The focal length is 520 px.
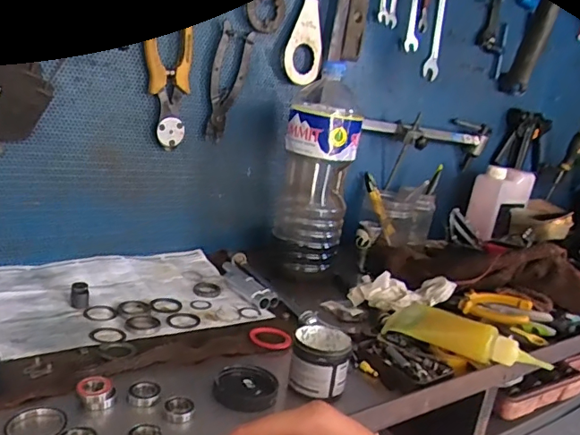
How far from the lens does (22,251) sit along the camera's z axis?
63.0 cm

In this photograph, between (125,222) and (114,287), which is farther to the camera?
(125,222)

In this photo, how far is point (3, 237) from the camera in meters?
0.611

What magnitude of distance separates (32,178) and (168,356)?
295 millimetres

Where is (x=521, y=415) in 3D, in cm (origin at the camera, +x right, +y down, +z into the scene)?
(30.0, 25.7, 66.8)

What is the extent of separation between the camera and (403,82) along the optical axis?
0.895 metres

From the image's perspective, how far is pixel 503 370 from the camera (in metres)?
0.541

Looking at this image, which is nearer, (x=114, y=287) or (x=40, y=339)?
(x=40, y=339)

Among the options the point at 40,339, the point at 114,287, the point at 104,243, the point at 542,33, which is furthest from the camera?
the point at 542,33

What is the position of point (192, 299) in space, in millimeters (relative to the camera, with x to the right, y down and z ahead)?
(-118, 100, 628)

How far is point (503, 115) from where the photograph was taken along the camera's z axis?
110.1 centimetres

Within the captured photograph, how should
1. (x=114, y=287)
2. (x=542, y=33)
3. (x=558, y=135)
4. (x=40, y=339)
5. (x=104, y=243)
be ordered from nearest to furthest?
(x=40, y=339)
(x=114, y=287)
(x=104, y=243)
(x=542, y=33)
(x=558, y=135)

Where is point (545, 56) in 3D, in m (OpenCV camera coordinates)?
(0.584, -0.367, 1.178)

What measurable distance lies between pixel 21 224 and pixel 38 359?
0.232m

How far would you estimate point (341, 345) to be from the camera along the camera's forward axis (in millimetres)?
489

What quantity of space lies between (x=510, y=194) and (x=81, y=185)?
31.34 inches

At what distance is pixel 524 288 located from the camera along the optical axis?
2.287ft

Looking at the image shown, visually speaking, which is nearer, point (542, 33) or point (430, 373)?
point (430, 373)

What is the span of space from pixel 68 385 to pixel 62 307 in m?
0.157

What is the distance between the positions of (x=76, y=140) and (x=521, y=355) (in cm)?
55.7

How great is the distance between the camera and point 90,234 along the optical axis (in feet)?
2.217

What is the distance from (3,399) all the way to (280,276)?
0.410m

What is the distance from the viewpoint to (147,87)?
2.145 ft
